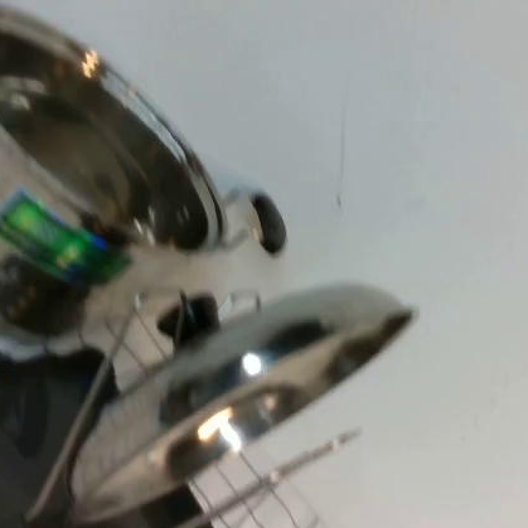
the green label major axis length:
0.078 m
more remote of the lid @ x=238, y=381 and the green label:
The green label
